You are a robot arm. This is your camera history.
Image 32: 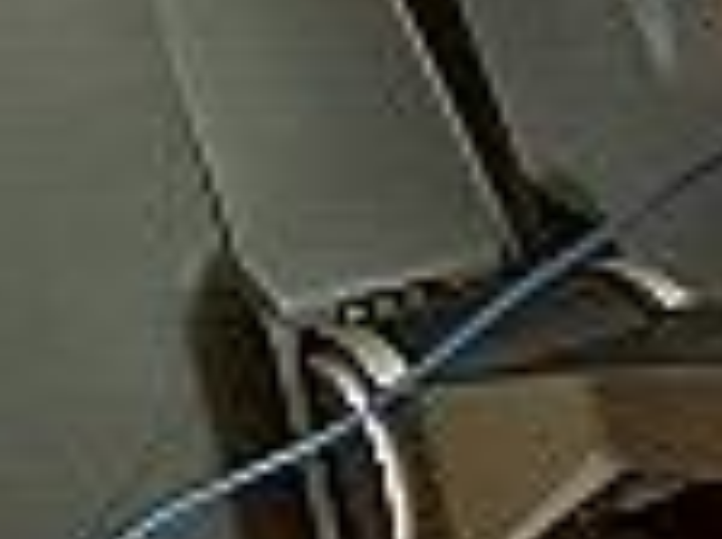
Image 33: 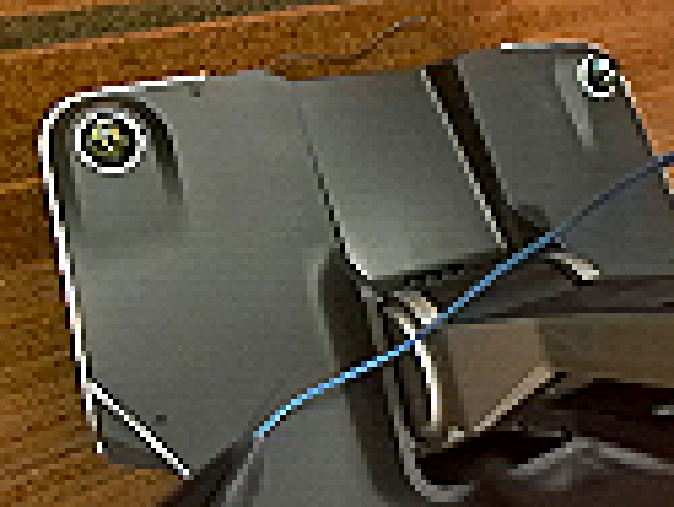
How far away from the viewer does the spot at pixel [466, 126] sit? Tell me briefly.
53.8 cm from the camera.

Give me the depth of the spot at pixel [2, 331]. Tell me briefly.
The camera is 62.0 cm from the spot at pixel [2, 331].

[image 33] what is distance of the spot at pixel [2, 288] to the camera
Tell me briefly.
Its depth is about 62.7 cm.

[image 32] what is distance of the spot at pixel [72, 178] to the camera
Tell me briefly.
Around 41.5 cm.

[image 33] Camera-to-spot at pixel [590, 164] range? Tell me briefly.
The depth is 56.0 cm.

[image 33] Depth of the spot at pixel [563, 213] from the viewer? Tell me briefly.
It's about 53.1 cm away.

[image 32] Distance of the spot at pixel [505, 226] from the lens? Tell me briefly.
About 54.9 cm from the camera.

